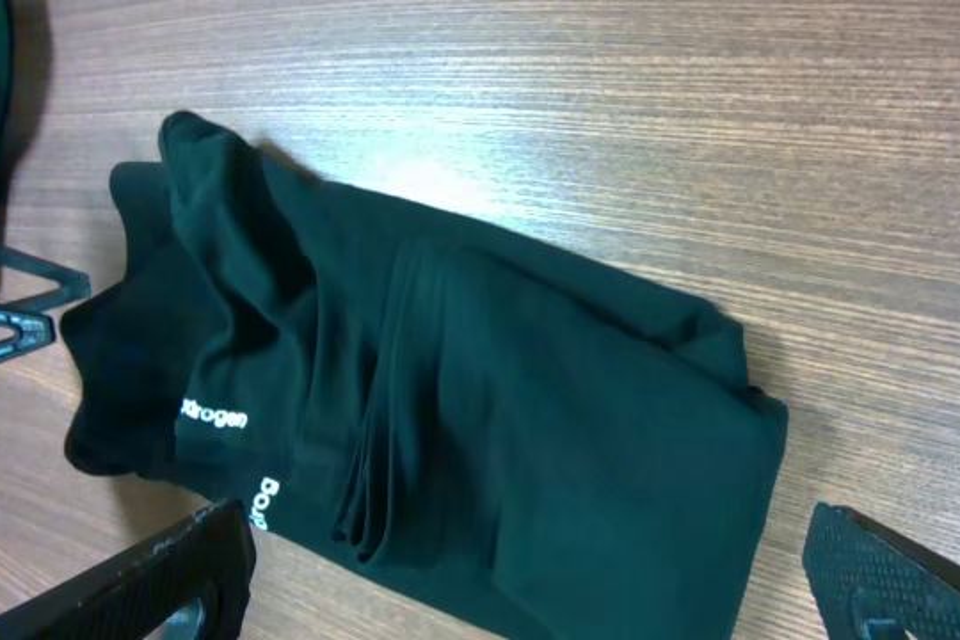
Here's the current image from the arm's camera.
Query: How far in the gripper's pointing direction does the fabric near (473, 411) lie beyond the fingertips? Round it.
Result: 0.15 meters
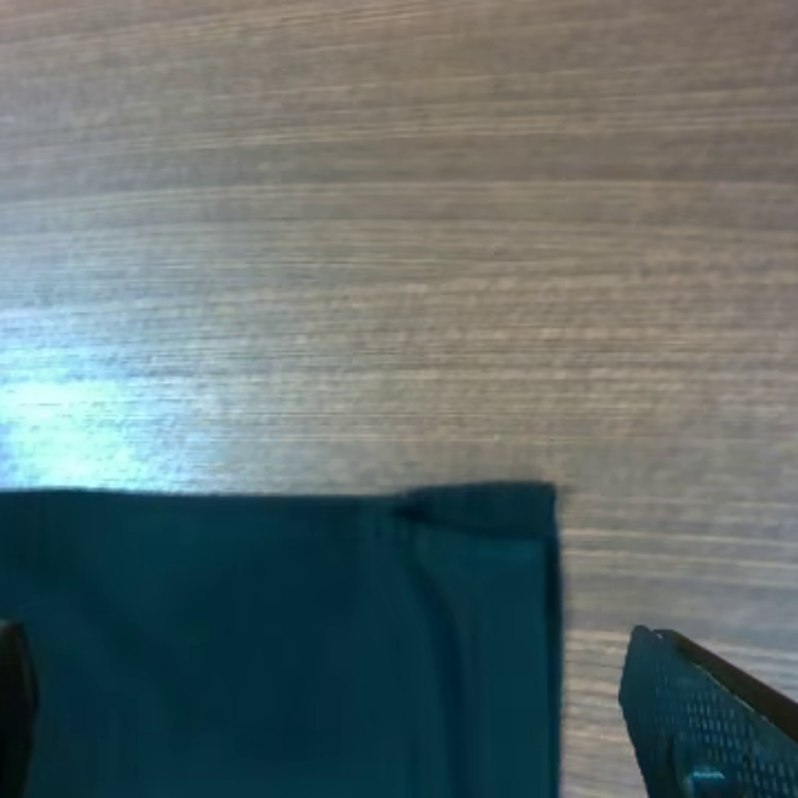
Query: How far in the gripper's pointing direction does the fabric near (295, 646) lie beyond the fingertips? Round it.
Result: 0.09 meters
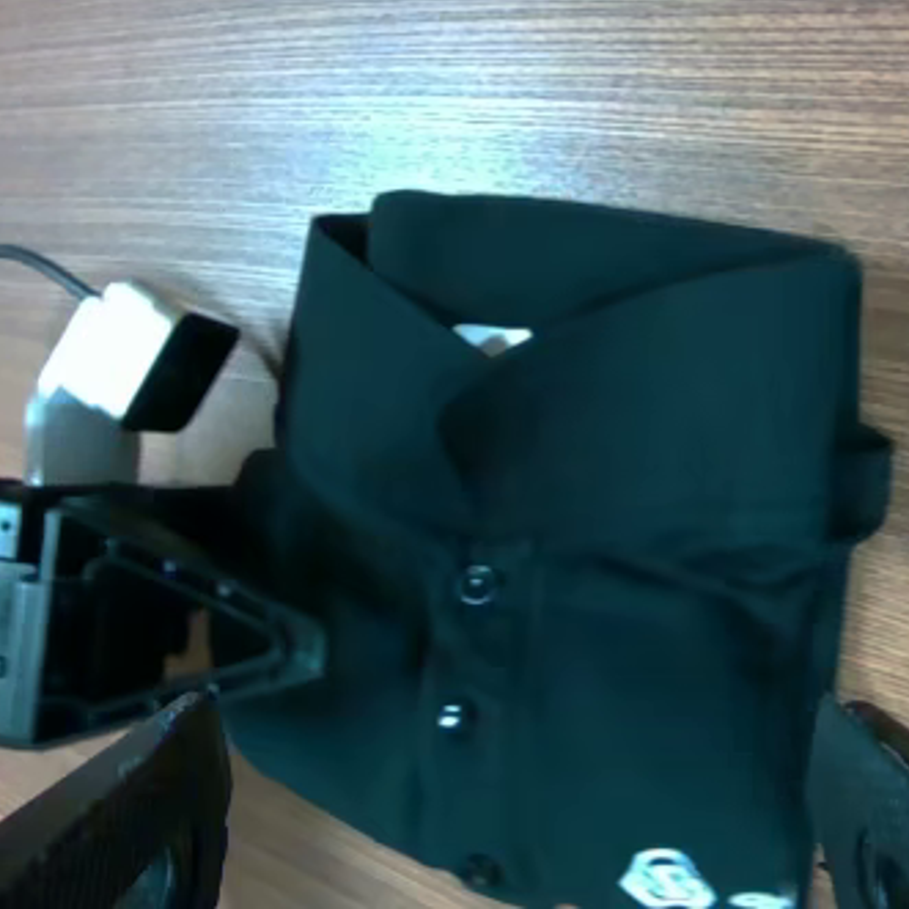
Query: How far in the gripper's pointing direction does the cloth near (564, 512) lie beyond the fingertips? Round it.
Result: 0.14 meters
